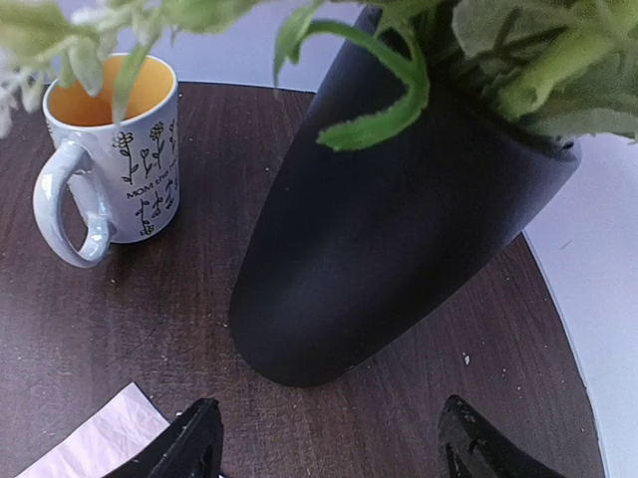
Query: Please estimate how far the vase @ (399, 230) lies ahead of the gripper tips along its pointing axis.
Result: 22 mm more.
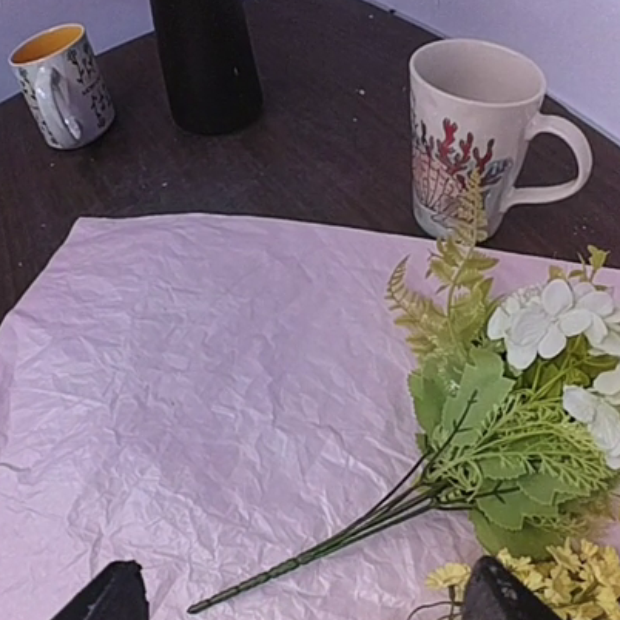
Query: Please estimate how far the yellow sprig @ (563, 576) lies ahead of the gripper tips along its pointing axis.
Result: 81 mm more.
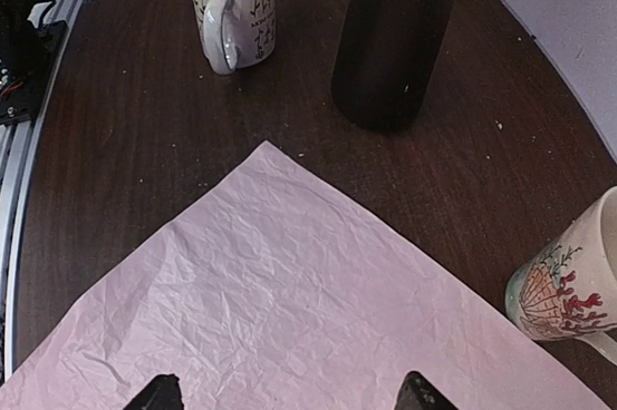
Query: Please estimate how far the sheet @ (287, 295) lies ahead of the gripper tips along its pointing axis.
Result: 170 mm more.
